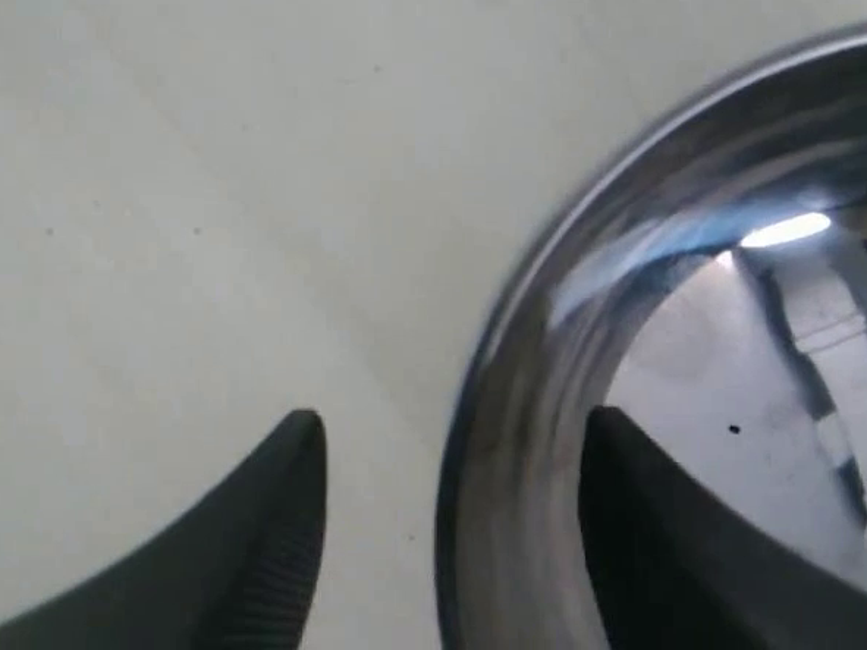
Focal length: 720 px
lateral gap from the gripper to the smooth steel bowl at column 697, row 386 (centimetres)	5 right
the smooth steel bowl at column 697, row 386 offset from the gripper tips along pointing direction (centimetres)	3
